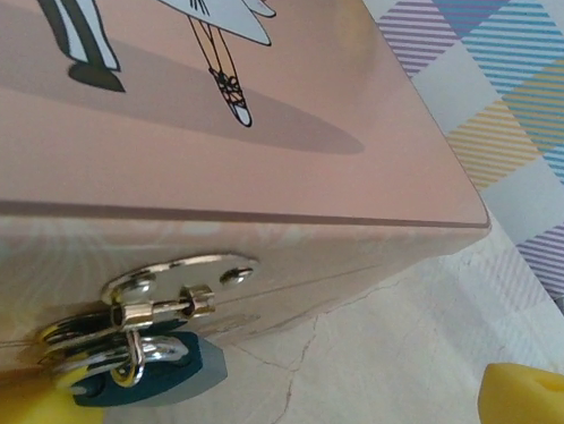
Horizontally, the metal hasp at (174,276) falls on this side of the gripper in the photo: left
To align with the gripper, the padlock at (163,364) must be shifted in the image frame to the right.
Looking at the image, the metal hasp at (174,276) is positioned relative to the padlock at (163,364) in this vertical direction: up.
